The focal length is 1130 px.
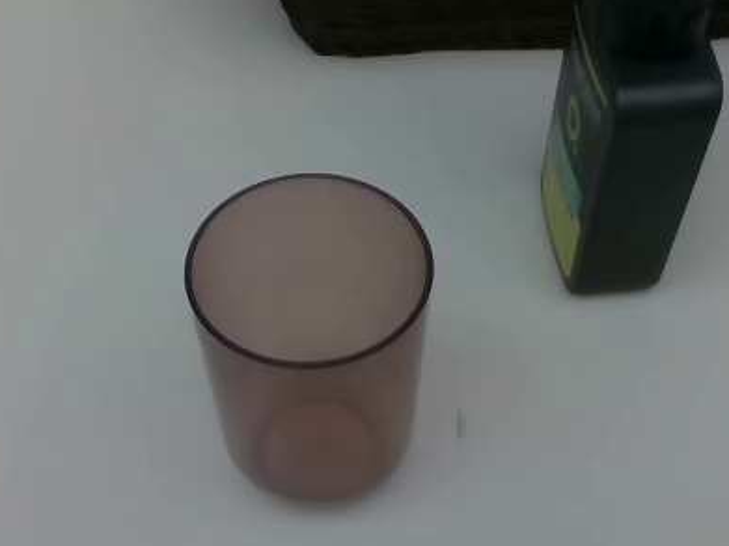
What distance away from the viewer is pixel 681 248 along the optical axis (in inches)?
17.40

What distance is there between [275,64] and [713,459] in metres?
0.25

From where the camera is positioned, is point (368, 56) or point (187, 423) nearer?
point (187, 423)

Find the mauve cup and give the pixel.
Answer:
(310, 338)

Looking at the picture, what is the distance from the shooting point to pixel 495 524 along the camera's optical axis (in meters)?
0.37

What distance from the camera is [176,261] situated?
43.2 centimetres

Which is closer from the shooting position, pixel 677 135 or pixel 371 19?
pixel 677 135

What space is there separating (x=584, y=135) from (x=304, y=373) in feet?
0.47

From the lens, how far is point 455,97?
492 millimetres

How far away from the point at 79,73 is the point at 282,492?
22.9 centimetres

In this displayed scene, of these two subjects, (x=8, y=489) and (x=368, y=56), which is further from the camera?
(x=368, y=56)

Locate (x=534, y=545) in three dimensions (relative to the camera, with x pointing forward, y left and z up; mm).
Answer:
(361, -54, -87)

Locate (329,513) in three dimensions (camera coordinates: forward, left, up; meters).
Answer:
(0.367, 0.012, -0.079)

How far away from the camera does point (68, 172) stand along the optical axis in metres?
0.46

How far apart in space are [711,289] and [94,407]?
0.755 ft

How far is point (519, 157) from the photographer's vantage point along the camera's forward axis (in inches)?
18.52

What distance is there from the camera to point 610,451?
1.259ft

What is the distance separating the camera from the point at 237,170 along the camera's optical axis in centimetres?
46.2
